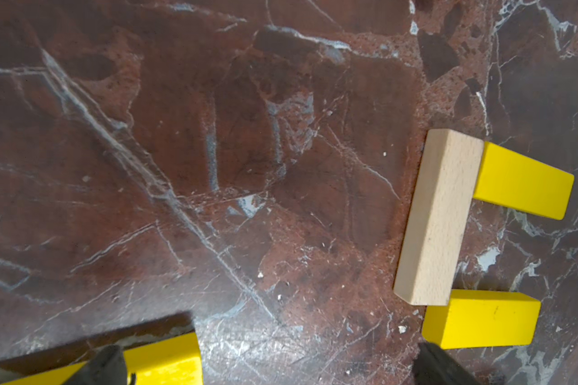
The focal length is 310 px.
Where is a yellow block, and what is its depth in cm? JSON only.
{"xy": [484, 318], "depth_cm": 18.8}
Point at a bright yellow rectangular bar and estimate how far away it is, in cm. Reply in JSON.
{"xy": [517, 182], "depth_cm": 18.2}
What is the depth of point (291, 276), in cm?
15.2
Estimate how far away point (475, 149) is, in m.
0.17
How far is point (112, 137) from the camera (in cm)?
11.6
